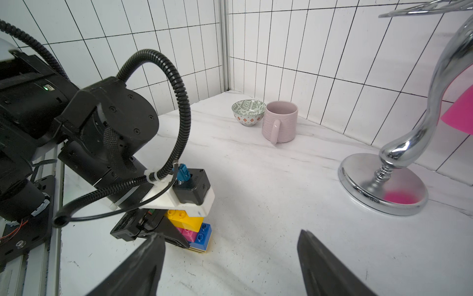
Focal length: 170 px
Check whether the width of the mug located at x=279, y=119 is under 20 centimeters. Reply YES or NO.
YES

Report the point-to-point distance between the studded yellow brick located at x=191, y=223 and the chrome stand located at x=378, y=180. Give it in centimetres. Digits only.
38.4

